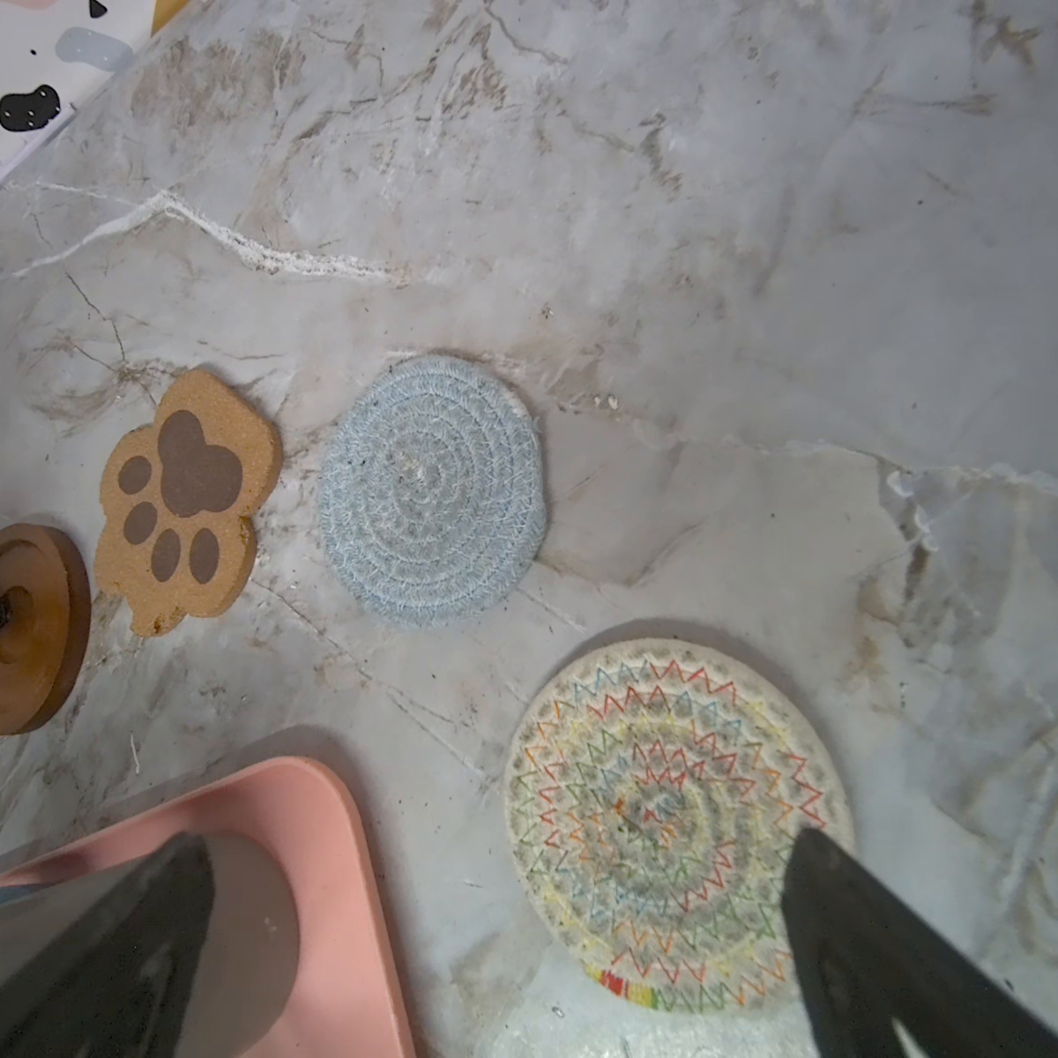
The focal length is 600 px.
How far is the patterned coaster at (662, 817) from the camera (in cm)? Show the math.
Actual size ≈ 10.7 cm
Opposite edges: (607, 990), (734, 658)
Size in pixels = √((734 - 607)² + (990 - 658)²) = 355 px
Distance = focal length × actual size / size in pixels = 600 × 10.7 / 355 = 18.1 cm
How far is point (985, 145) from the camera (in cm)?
18.5
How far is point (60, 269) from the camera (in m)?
0.378
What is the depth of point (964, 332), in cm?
18.1
